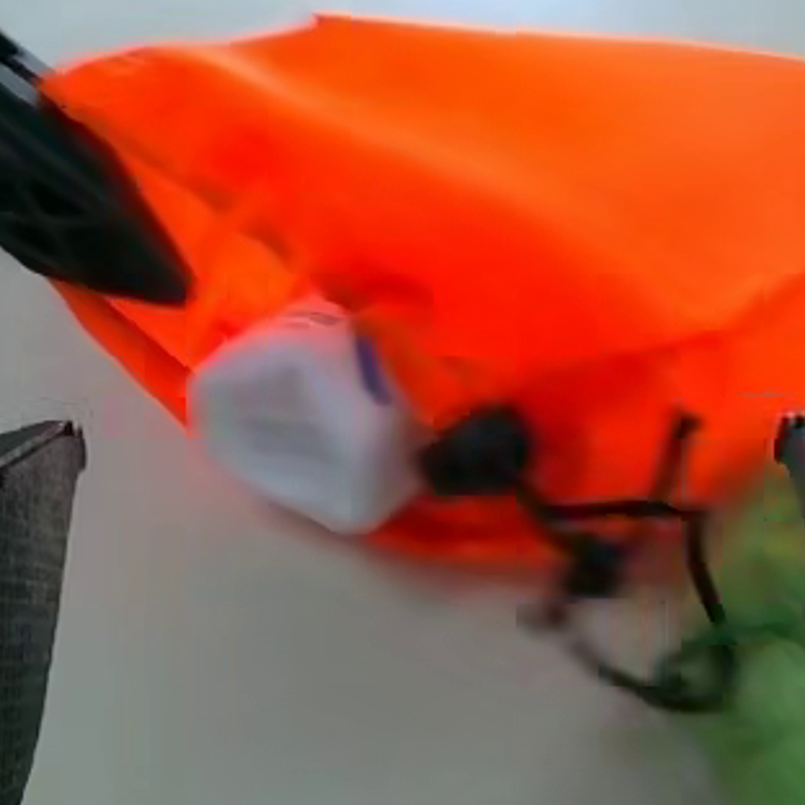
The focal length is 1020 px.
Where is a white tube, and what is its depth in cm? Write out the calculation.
Position in the image: (298, 411)
Endpoints: (245, 334), (375, 530)
Size in pixels = sqrt((375 - 245)^2 + (530 - 334)^2) = 235 px
Physical size ≈ 4.0 cm
Depth = focal length * physical size / size in pixels = 1020 * 4.0 / 235 = 17.4 cm
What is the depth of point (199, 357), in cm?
18.2
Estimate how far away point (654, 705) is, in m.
0.160
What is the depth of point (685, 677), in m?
0.162
